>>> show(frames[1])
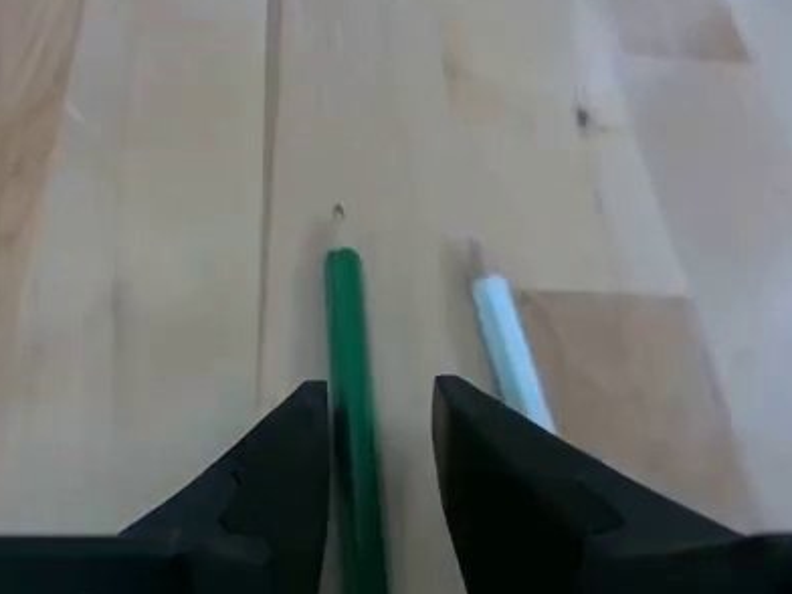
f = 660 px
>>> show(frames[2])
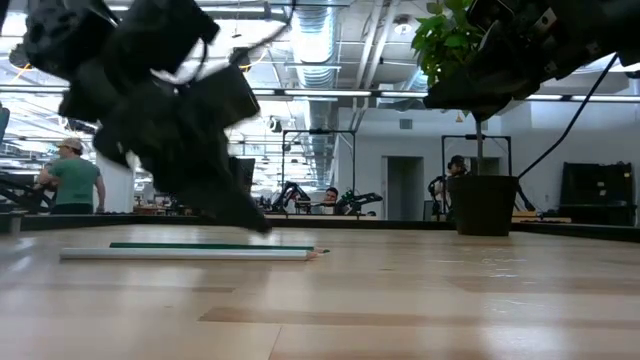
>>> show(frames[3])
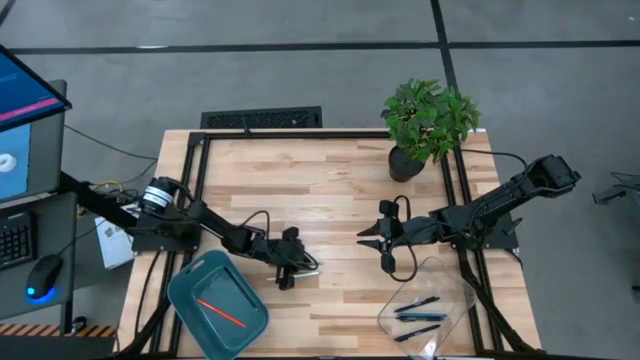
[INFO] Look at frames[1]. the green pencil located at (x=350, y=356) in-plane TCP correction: Left: 0.004 metres; up: 0.004 metres
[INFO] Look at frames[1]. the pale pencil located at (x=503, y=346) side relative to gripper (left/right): Right
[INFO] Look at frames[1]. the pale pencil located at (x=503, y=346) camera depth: 0.124 metres
